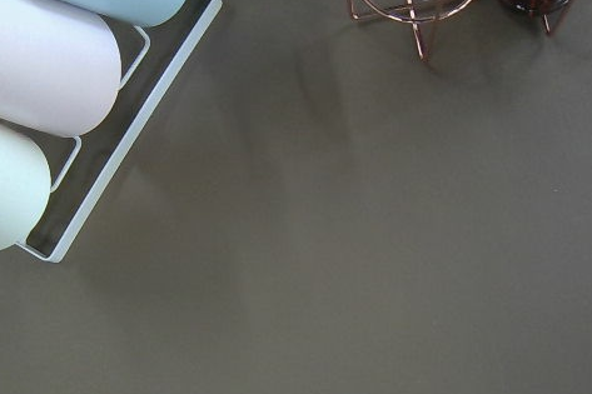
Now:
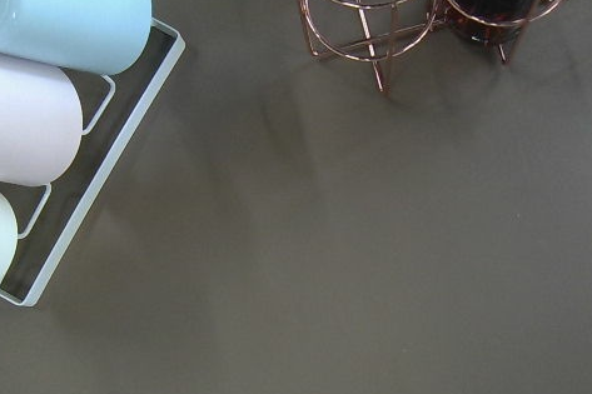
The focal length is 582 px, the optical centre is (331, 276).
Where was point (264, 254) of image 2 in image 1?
[295, 220]
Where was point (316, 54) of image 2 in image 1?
[355, 17]
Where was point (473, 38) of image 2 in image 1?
[518, 6]
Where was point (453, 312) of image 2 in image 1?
[485, 285]
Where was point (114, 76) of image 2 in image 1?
[151, 30]
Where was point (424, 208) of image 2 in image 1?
[460, 179]
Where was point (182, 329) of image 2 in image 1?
[209, 292]
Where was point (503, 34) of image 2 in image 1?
[550, 3]
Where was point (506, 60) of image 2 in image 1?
[550, 32]
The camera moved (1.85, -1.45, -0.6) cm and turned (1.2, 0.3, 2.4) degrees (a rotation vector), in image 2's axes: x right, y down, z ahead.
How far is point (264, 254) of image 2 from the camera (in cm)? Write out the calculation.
In image 1: (295, 220)
Lens distortion: small
Without the rotation = (295, 220) rotated by (-1.2, -0.3, -2.4) degrees = (290, 234)
Parallax in x = 290 − 264 = 26 px
Pixels from centre = 290 − 331 = -41 px
Depth = (focal length × move right − pixels from centre × move ahead) / parallax = (582 × 1.85 − (-41) × (-0.6)) / 26 = (1076.7 − 24.6) / 26 = 1052.1 / 26 = 40.5 cm
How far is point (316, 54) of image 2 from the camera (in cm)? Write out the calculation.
In image 1: (355, 17)
Lens distortion: small
Without the rotation = (355, 17) rotated by (-1.2, -0.3, -2.4) degrees = (341, 31)
Parallax in x = 341 − 316 = 25 px
Pixels from centre = 341 − 331 = 10 px
Depth = (focal length × move right − pixels from centre × move ahead) / parallax = (582 × 1.85 − 10 × (-0.6)) / 25 = (1076.7 − (-6)) / 25 = 1082.7 / 25 = 43.3 cm
